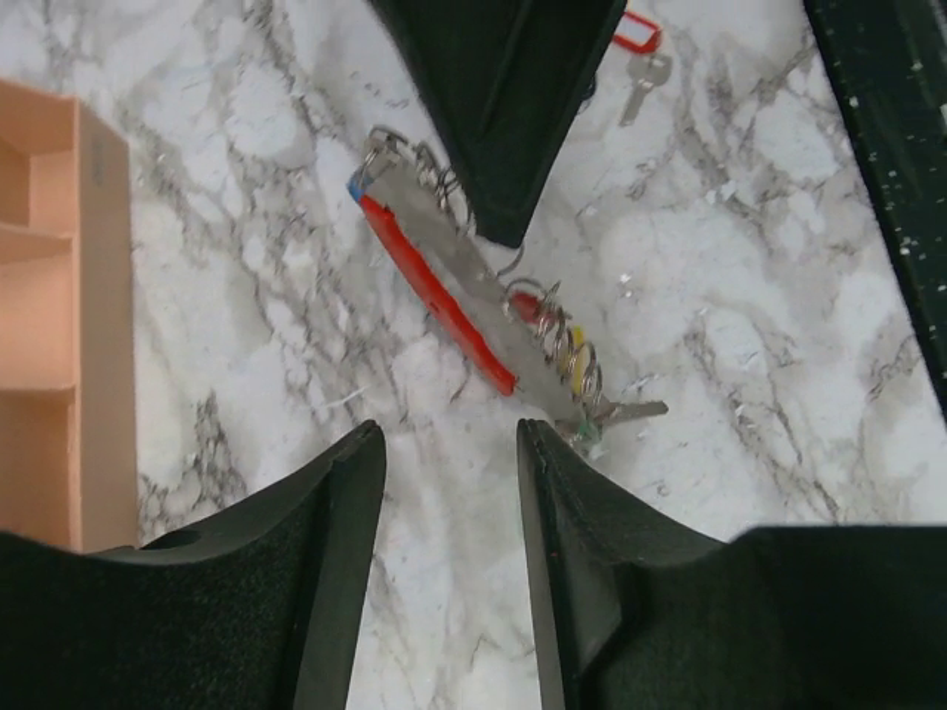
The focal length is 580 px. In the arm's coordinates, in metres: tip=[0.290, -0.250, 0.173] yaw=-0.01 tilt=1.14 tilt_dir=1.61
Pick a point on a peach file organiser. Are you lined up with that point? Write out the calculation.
Peach file organiser: pixel (67, 369)
Going straight down, the gripper lands at: (492, 476)
Offset right in the picture ≈ -0.219 m
Offset up in the picture ≈ 0.055 m
Picture right, in the arm's axes = (cos(yaw), sin(yaw)) = (cos(-0.01), sin(-0.01)) = (1.000, -0.010)
Picture up, in the arm's axes = (-sin(yaw), cos(yaw)) = (0.010, 1.000)
Move = offset right * picture right + offset up * picture up = -0.219 * (1.000, -0.010) + 0.055 * (0.010, 1.000) = (-0.218, 0.057) m
New position = tip + move = (0.290, -0.250) + (-0.218, 0.057) = (0.072, -0.193) m
Length of the move = sqrt((-0.218)^2 + 0.057^2) = 0.225 m
Lined up (within 0.02 m)? 0.225 >= 0.02, so no
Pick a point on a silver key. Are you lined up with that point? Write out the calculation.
Silver key: pixel (648, 70)
Going straight down, the gripper lands at: (492, 476)
Offset right in the picture ≈ 0.096 m
Offset up in the picture ≈ 0.235 m
Picture right, in the arm's axes = (cos(yaw), sin(yaw)) = (cos(-0.01), sin(-0.01)) = (1.000, -0.010)
Picture up, in the arm's axes = (-sin(yaw), cos(yaw)) = (0.010, 1.000)
Move = offset right * picture right + offset up * picture up = 0.096 * (1.000, -0.010) + 0.235 * (0.010, 1.000) = (0.098, 0.234) m
New position = tip + move = (0.290, -0.250) + (0.098, 0.234) = (0.388, -0.016) m
Length of the move = sqrt(0.098^2 + 0.234^2) = 0.254 m
Lined up (within 0.02 m)? 0.254 >= 0.02, so no
